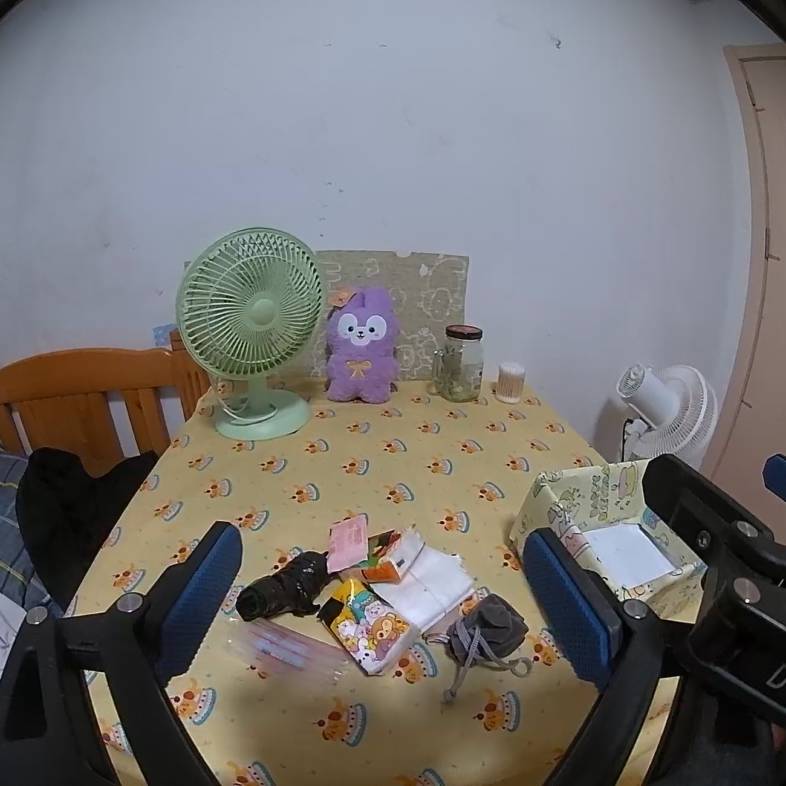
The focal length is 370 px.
Suppose the robot is aiming for the green desk fan but is positioned above the cartoon tissue pack by mistake. To fix this, should it move right or left? left
Seen from behind a backlit sign showing this photo, does the cartoon tissue pack appear to the left or right of the green desk fan? left
Would cropping away the right half of this picture keep the wooden headboard near (74,393) in view? yes
To group a napkin with the cotton-swab tub near (511,383), which side of the photo, right or left, should it be placed on? right
For which would a laser rangefinder at the camera measure a shorter light flight time: the purple plush or the green desk fan? the green desk fan
